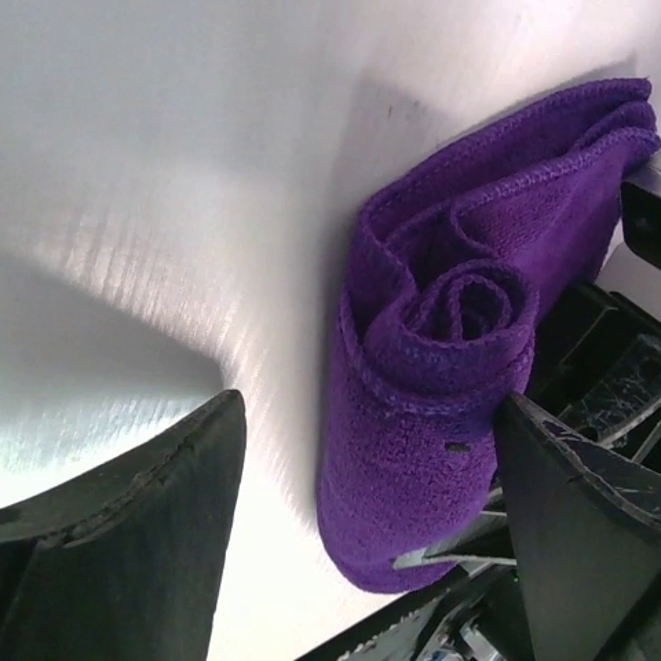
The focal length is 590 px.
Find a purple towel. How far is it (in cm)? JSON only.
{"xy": [486, 227], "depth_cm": 16.9}
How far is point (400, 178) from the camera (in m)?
0.153
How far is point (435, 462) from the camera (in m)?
0.150
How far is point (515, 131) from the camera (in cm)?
16.9
